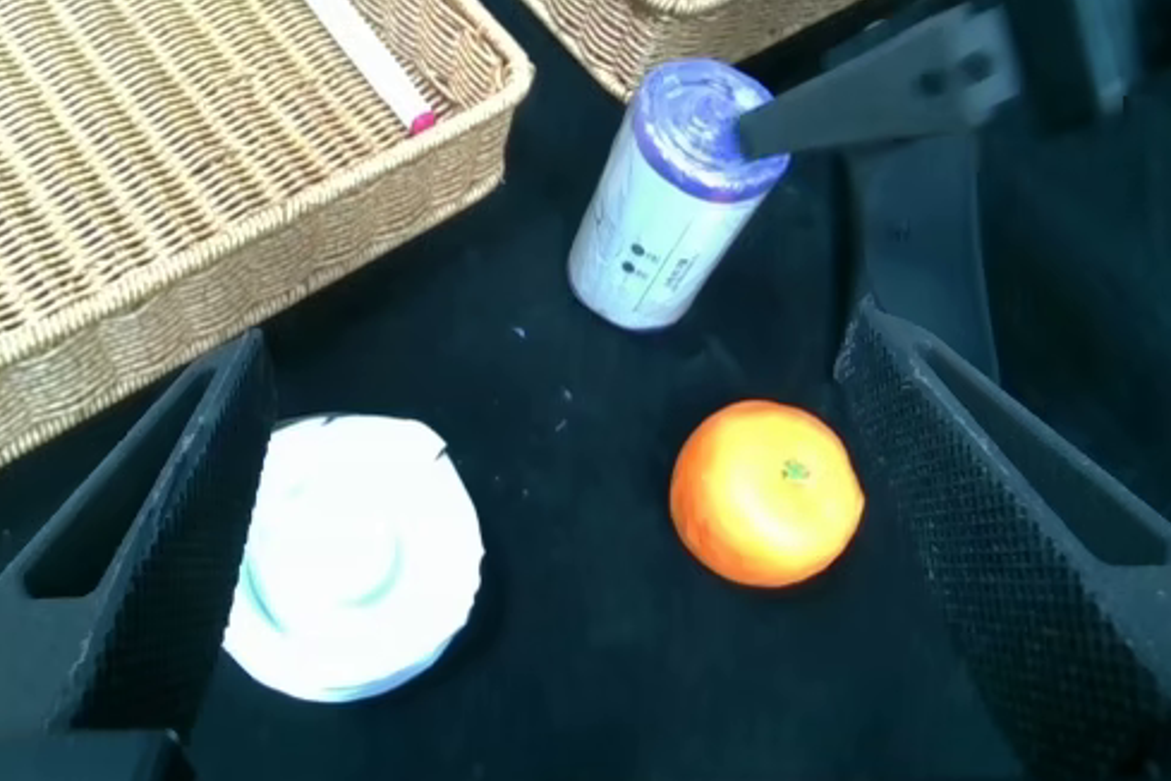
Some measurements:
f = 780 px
Sliding a ruler held flat across the picture from its top edge downward, which of the purple cap at (x=698, y=94) or the orange at (x=767, y=501) does the ruler reach first?
the purple cap

If the picture were mirrored horizontally, on which side of the orange at (x=767, y=501) would the white lid at (x=362, y=549) show up, right or left?
right

Which side of centre, right or left, is the only one the orange at (x=767, y=501) is absent from?
left

After releasing the white lid at (x=362, y=549), which way in the camera image should the wrist move to get to the purple cap at (x=698, y=94), left or right?
right

